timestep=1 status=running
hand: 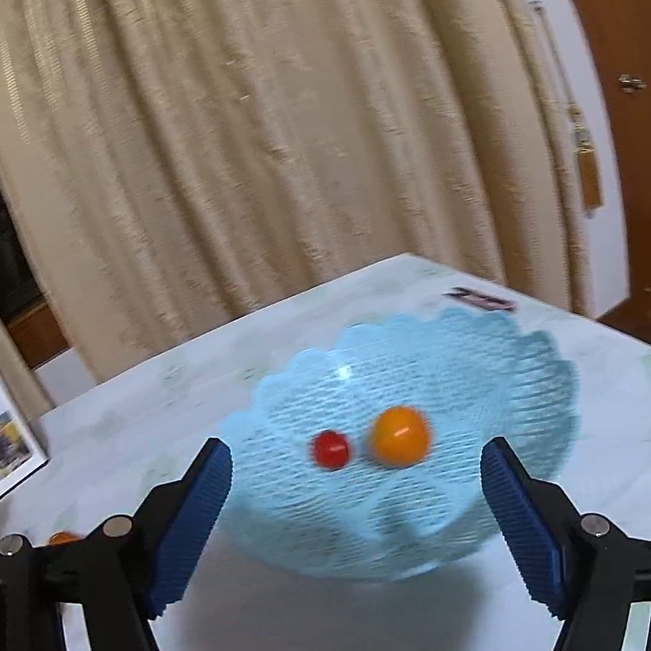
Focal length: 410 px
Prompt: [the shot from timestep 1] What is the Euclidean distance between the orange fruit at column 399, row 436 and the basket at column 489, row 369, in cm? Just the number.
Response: 7.8

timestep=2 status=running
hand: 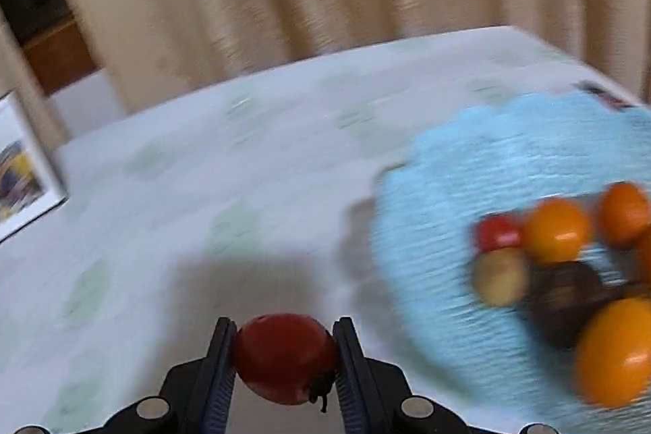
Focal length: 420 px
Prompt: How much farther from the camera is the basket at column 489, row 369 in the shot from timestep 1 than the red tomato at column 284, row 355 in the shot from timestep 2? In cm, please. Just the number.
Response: 15.9

